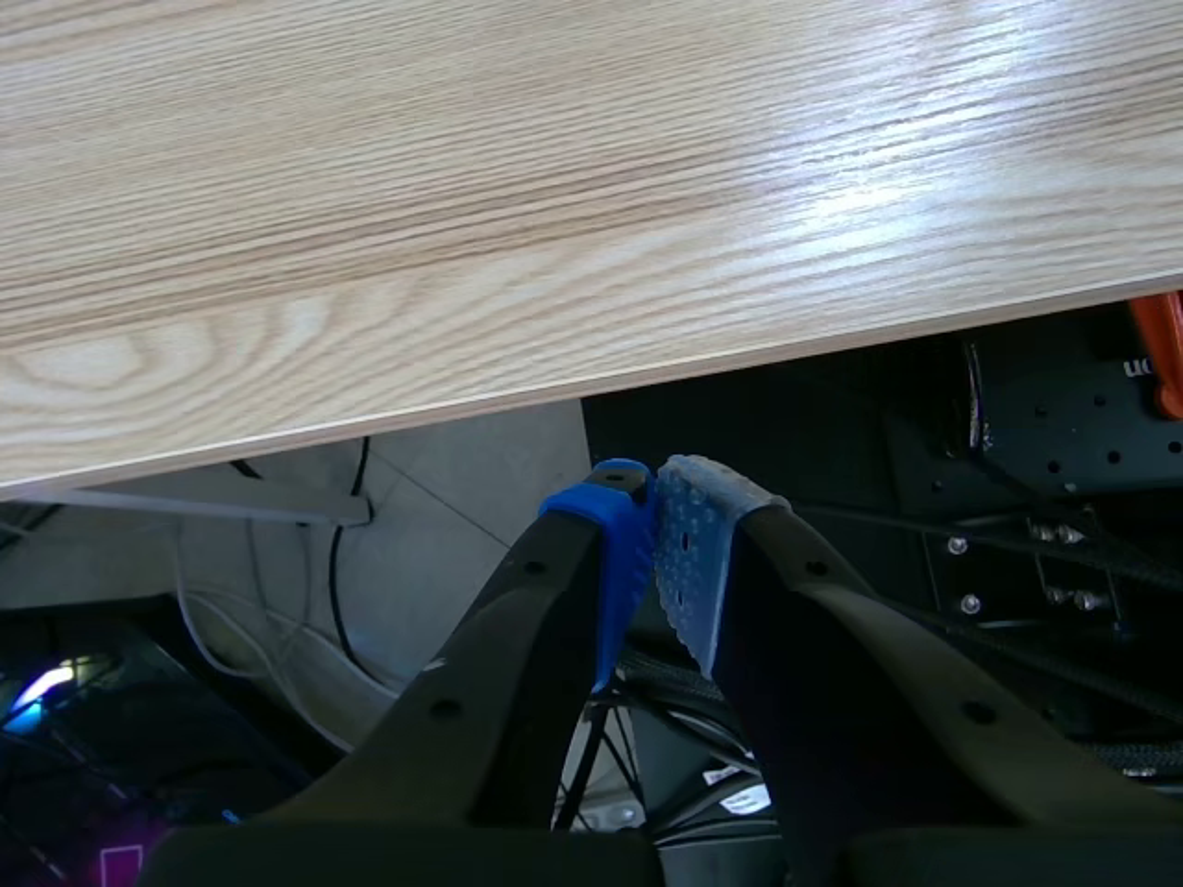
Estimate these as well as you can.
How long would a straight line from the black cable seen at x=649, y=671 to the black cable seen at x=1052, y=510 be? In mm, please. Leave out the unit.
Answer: 212
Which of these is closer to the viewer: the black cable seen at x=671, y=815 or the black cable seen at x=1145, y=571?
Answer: black cable seen at x=1145, y=571
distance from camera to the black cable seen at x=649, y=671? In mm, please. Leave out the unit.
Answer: 375
